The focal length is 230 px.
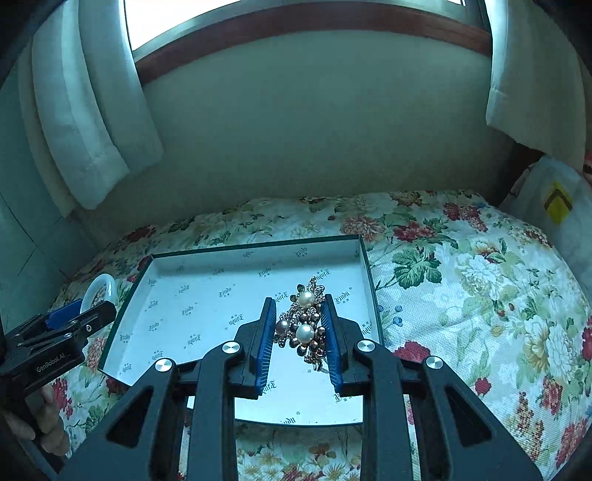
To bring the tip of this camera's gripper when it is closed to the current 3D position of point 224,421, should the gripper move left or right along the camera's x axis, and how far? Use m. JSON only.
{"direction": "left", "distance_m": 0.020}

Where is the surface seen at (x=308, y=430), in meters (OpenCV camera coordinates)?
(0.009, 0.160, 0.151)

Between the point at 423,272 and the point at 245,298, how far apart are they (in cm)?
22.6

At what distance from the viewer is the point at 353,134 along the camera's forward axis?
0.426 meters

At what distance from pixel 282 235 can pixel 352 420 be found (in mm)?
275

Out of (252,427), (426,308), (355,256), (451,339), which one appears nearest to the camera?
(252,427)

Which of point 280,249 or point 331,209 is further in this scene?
point 331,209

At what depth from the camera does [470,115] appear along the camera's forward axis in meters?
0.353

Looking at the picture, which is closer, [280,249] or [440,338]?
[440,338]

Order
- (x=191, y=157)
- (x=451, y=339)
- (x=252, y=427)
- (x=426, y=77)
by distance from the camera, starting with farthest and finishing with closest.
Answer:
(x=191, y=157) > (x=426, y=77) > (x=451, y=339) > (x=252, y=427)

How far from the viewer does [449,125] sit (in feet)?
1.255

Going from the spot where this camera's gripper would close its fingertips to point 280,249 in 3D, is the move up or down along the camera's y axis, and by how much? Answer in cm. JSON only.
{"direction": "up", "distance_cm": 3.4}

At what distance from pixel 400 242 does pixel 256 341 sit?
0.292 meters

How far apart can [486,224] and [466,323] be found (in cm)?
22.7

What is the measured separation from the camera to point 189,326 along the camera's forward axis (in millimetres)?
250

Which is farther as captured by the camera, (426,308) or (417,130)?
(417,130)

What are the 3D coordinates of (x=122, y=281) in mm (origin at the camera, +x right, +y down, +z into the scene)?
(-341, 66, 339)

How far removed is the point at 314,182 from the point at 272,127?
15.6 centimetres

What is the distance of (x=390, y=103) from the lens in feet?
1.221

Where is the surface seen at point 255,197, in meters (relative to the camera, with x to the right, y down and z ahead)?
(-0.101, -0.117, 0.514)

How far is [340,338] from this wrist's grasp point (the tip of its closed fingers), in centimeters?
5.0

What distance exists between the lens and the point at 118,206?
0.512 m

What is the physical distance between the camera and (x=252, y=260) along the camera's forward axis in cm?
31.0

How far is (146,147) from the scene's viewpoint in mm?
359

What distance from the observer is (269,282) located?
286 mm

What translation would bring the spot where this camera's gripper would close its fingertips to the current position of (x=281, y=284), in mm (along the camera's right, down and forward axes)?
(-23, 10, 151)

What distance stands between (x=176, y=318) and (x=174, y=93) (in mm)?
449
